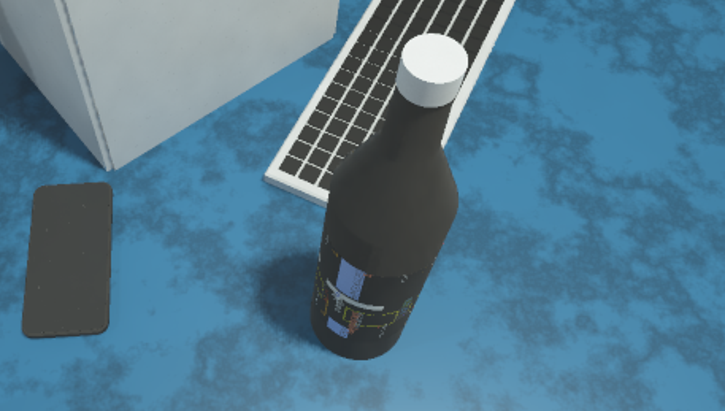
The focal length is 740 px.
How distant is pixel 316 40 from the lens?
739mm

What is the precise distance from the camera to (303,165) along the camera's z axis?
656 millimetres

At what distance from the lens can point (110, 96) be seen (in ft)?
1.88

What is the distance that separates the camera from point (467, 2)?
0.78 m

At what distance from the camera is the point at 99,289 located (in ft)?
1.89

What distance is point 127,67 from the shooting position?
1.850ft

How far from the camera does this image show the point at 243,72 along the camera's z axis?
68.5 centimetres
